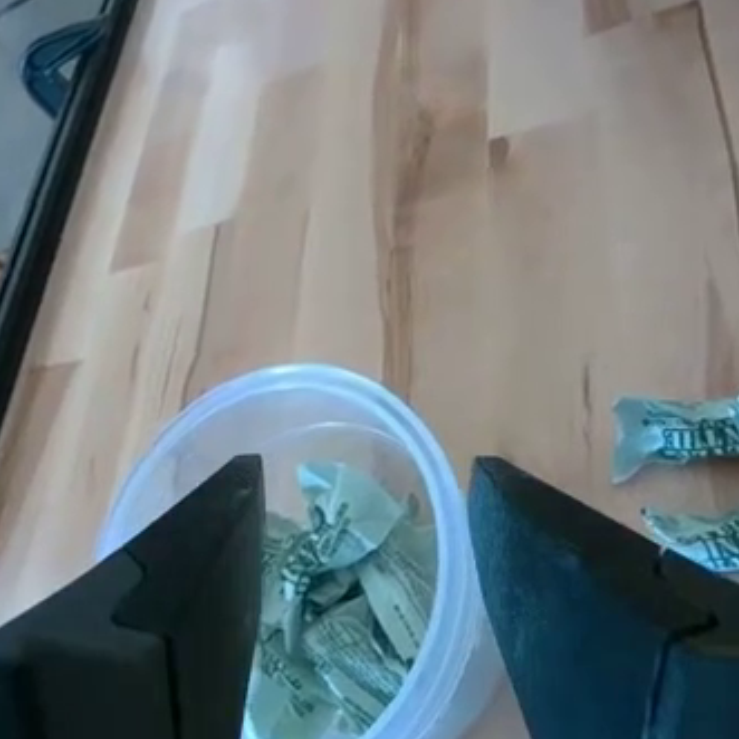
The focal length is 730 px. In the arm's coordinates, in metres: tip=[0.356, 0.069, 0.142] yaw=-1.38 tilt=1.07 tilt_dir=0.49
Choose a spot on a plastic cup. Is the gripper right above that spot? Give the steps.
Plastic cup: at (300, 411)
Going straight down, the gripper lands at: (569, 679)
Offset right in the picture ≈ -0.041 m
Offset up in the picture ≈ 0.057 m
Picture right, in the arm's axes = (cos(yaw), sin(yaw)) = (cos(-1.38), sin(-1.38)) = (0.190, -0.982)
Picture up, in the arm's axes = (-sin(yaw), cos(yaw)) = (0.982, 0.190)
Move = offset right * picture right + offset up * picture up = -0.041 * (0.190, -0.982) + 0.057 * (0.982, 0.190) = (0.048, 0.051) m
Target = tip + move = (0.356, 0.069) + (0.048, 0.051) = (0.404, 0.120) m
Length of the move = sqrt(0.048^2 + 0.051^2) = 0.070 m
Lined up (within 0.02 m)? 0.070 >= 0.02, so no
